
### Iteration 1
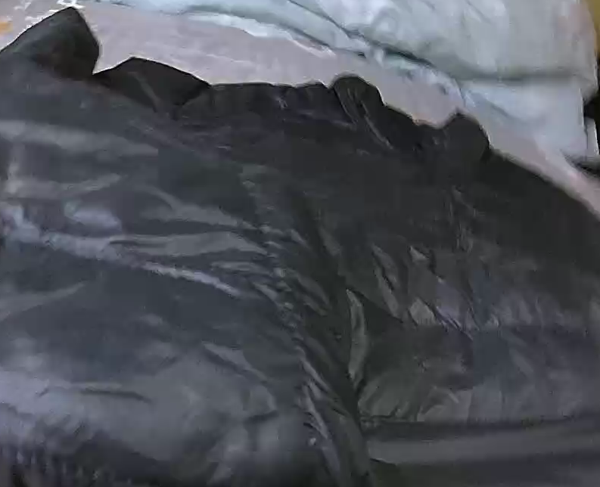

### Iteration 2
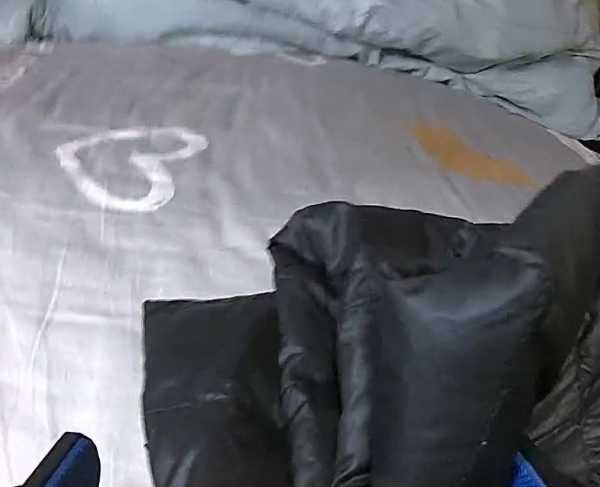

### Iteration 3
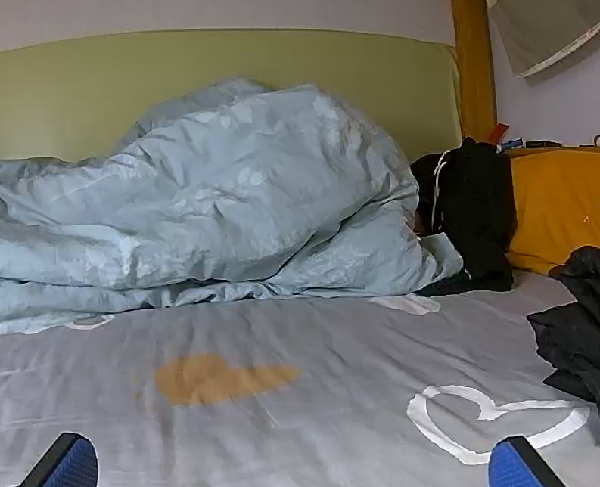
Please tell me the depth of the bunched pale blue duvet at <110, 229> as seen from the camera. 60.2 centimeters
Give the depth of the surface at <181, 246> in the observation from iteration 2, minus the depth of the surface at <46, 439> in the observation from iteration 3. -4.0 centimeters
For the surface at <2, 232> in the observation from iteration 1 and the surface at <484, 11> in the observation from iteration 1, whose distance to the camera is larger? the surface at <484, 11> in the observation from iteration 1
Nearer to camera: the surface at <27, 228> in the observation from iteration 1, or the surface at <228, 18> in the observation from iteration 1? the surface at <27, 228> in the observation from iteration 1
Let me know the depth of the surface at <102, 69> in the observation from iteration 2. 46.1 centimeters
